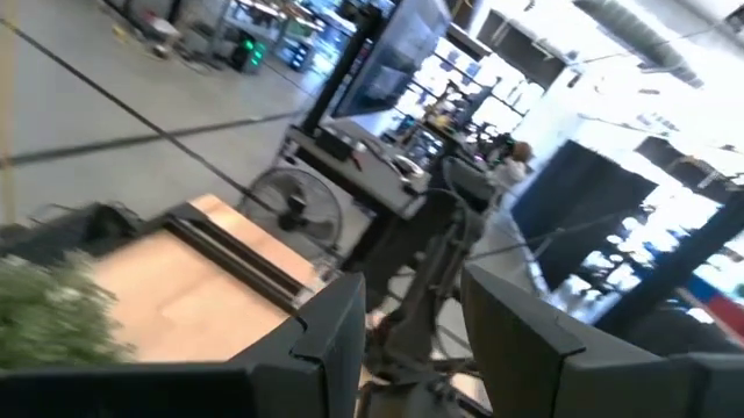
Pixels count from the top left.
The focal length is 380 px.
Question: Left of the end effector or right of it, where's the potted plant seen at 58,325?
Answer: Left.

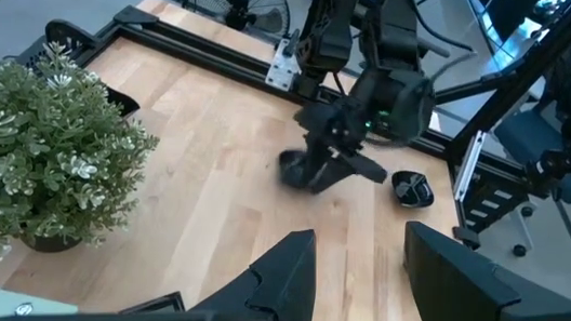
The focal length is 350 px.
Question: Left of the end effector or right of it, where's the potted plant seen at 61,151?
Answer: Left.

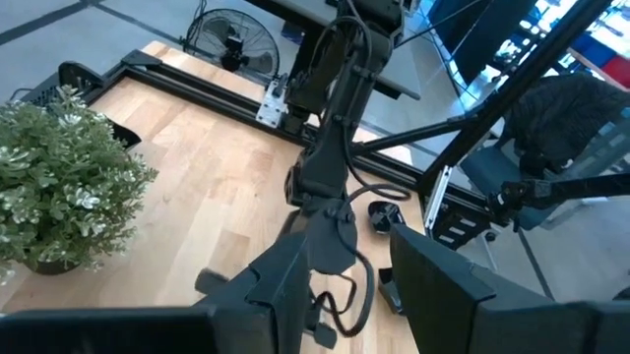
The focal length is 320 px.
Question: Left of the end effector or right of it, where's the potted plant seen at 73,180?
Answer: Left.

